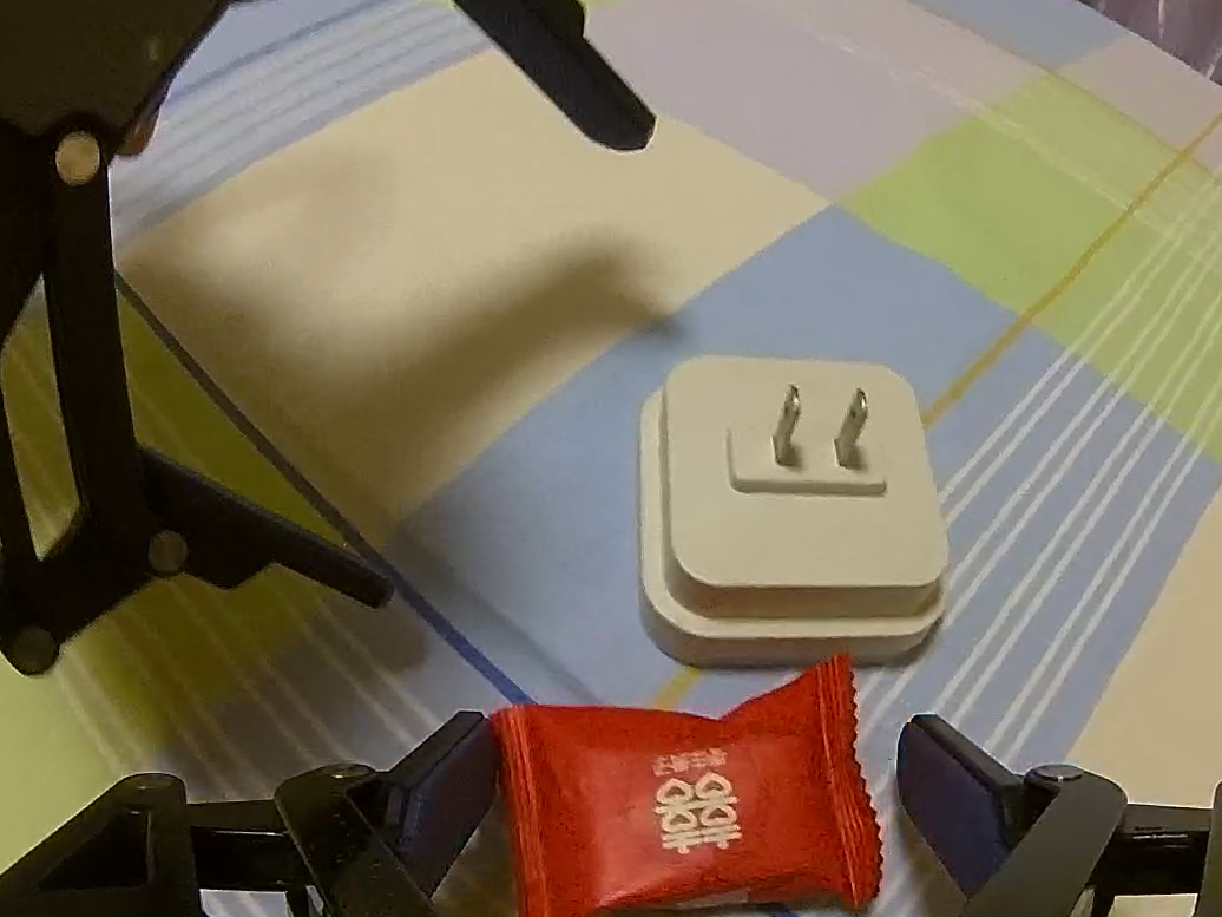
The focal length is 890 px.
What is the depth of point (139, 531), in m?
0.112
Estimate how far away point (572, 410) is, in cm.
20.7
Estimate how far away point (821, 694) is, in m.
0.156
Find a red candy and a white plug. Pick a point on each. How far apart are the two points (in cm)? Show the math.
Red candy: pixel (630, 807), depth ≈ 14.5 cm
White plug: pixel (794, 536), depth ≈ 16.4 cm
Difference across the image ≈ 5.5 cm
Depth difference = 16.4 − 14.5 = 1.9 cm
Distance = √(difference across the image² + depth difference²) = √(5.5² + 1.9²) = 5.8 cm
